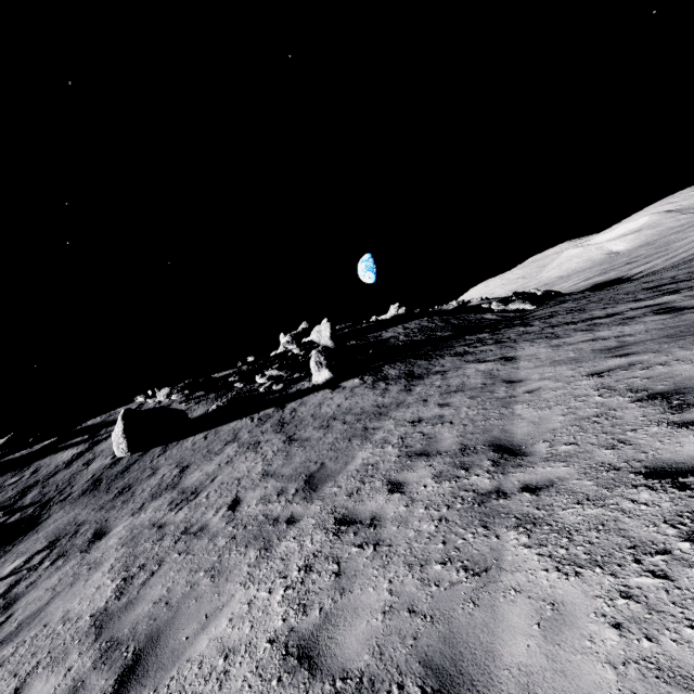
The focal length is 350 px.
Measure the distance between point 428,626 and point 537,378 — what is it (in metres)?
7.03

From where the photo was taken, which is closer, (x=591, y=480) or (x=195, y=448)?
(x=591, y=480)

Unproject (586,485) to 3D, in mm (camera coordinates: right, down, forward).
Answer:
(2680, 1549, 3889)

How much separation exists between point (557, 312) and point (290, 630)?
2097 cm

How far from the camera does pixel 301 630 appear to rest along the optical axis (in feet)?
11.7

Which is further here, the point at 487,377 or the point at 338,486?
the point at 487,377

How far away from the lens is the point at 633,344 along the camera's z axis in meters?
8.20

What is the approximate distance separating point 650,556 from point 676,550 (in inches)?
7.1

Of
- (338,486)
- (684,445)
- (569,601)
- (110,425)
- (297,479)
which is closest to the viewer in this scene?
(569,601)

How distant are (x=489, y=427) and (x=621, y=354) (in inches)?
145

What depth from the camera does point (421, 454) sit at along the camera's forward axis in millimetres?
6809

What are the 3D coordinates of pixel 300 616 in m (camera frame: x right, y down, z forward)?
(-0.50, 2.94, 3.79)

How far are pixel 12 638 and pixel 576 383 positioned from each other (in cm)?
1136

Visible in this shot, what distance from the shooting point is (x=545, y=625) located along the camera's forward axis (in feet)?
8.41

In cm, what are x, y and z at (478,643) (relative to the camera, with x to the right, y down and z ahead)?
(101, 228, 267)

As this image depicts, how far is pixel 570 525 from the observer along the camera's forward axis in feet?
11.2

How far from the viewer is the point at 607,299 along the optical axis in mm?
17500

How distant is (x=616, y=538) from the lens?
3000 millimetres

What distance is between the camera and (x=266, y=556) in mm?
5480

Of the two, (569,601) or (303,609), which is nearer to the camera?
(569,601)

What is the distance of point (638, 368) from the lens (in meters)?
6.39

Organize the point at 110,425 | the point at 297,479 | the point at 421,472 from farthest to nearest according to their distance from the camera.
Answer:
the point at 110,425 > the point at 297,479 > the point at 421,472

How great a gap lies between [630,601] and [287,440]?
9.67 m
